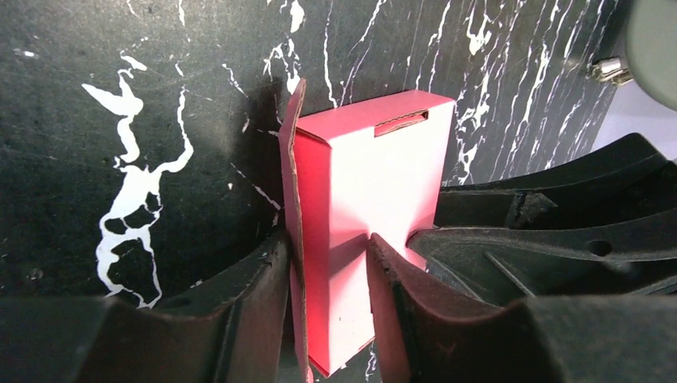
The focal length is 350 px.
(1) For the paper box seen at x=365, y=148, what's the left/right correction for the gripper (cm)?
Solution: right: 1.4
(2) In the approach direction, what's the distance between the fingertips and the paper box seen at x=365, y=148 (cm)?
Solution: 1.2
